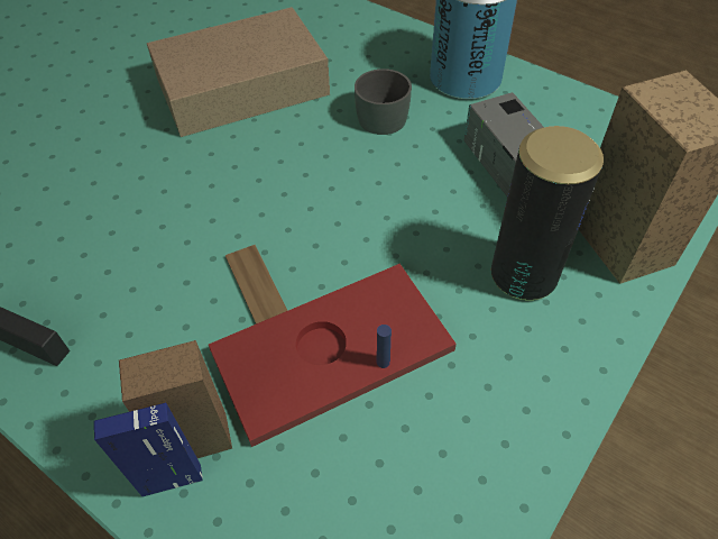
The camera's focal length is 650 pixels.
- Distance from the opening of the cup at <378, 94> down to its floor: 3.6 centimeters
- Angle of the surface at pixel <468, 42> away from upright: 0 deg
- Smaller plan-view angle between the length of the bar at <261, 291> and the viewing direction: 24 deg
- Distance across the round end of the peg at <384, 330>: 1.0 centimeters
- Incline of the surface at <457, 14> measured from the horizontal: 90 deg
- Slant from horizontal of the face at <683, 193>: 90 deg
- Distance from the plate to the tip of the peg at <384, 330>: 4.2 centimeters
